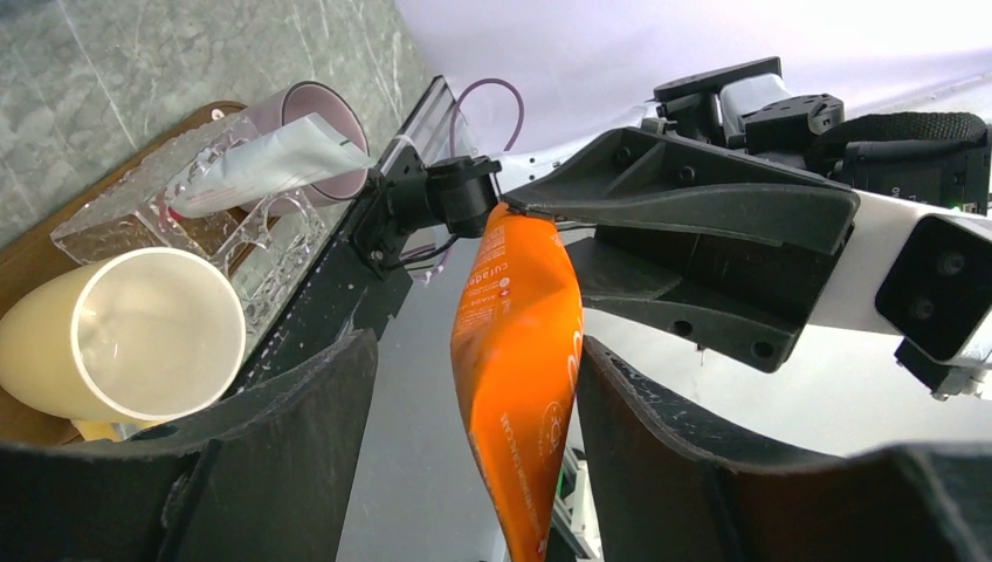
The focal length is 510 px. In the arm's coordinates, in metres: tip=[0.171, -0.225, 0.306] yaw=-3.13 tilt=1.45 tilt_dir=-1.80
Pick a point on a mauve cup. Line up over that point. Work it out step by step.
Mauve cup: at (308, 98)
Going straight down, the gripper lands at: (28, 409)
Gap right in the image ≈ 0.063 m
Gap up in the image ≈ 0.231 m
Image right, in the arm's axes = (cos(yaw), sin(yaw)) = (cos(-3.13), sin(-3.13)) = (-1.000, -0.012)
Image up, in the arm's axes = (-sin(yaw), cos(yaw)) = (0.012, -1.000)
Move = gap right × image right + gap up × image up = 0.063 × (-1.000, -0.012) + 0.231 × (0.012, -1.000) = (-0.060, -0.232) m
Target = tip + move = (0.171, -0.225) + (-0.060, -0.232) = (0.111, -0.457) m
Distance to move = √((-0.060)² + (-0.232)²) = 0.240 m
Lined up before the move (within 0.02 m)? 0.240 ≥ 0.02, so no
